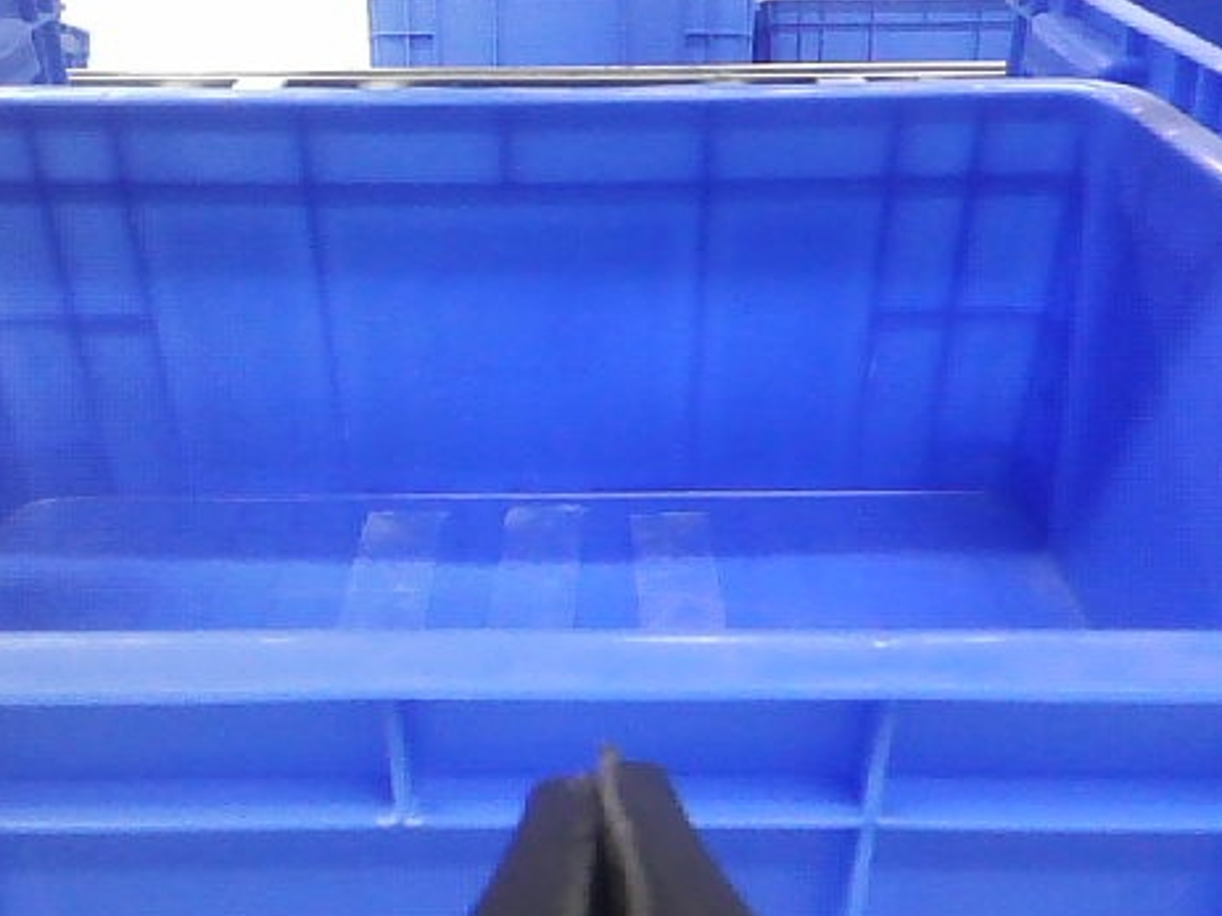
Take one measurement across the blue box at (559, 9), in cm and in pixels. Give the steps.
Real size ~ 40.8 cm
Opposite edges: (370, 9), (753, 9)
Apparent size = 753 - 370 = 383 px
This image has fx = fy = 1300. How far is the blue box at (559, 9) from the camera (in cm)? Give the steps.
Distance from the camera = focal length * real size / apparent size = 1300 * 40.8 / 383 = 138.5 cm
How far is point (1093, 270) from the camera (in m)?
0.451
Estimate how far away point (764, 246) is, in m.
0.465
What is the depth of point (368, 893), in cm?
20.3
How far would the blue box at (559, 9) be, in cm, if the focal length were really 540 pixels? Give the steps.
Distance from the camera = focal length * real size / apparent size = 540 * 40.8 / 383 = 57.5 cm
